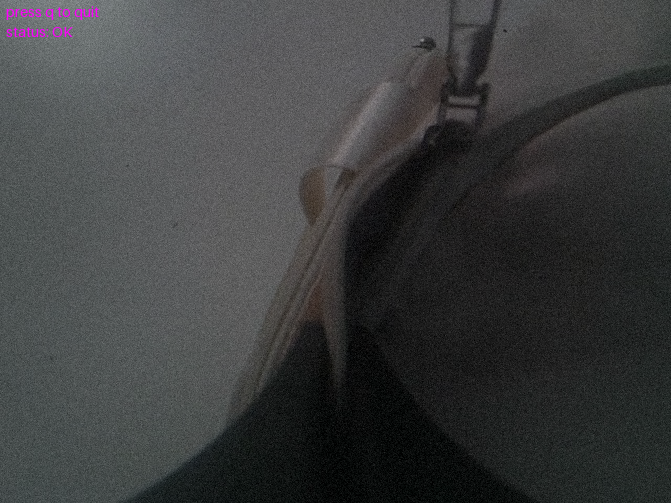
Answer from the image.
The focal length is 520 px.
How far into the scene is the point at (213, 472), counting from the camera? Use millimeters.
Roughly 63 millimetres from the viewpoint.
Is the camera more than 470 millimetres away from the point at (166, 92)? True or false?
false
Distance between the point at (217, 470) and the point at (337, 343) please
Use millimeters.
About 45 millimetres.
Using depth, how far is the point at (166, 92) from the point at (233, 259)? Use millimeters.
Approximately 145 millimetres.
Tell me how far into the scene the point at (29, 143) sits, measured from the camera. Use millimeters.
About 358 millimetres.
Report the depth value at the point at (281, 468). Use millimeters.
I'd estimate 65 millimetres.
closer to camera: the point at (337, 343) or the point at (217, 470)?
Going with the point at (217, 470).
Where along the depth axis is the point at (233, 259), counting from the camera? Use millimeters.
Depth: 308 millimetres.
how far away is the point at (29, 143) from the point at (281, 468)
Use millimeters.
That's roughly 367 millimetres.
